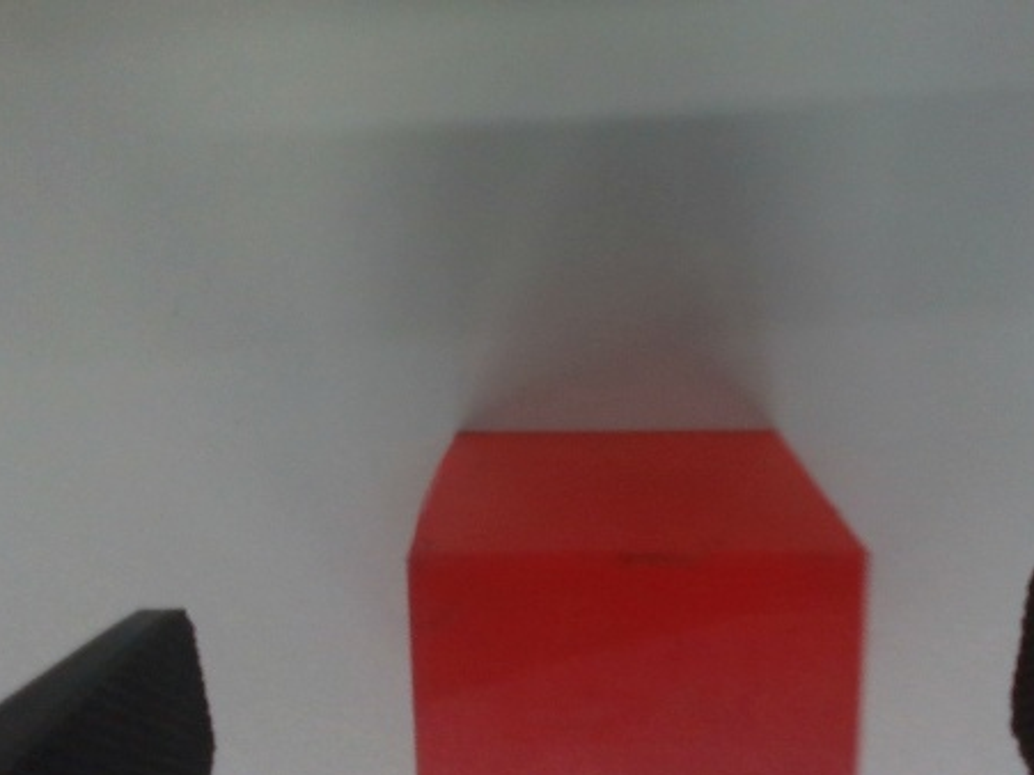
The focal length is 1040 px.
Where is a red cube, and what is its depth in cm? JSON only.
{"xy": [631, 620], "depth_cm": 10.8}
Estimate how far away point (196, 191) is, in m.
0.146
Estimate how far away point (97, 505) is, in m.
0.158
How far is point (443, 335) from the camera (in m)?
0.150
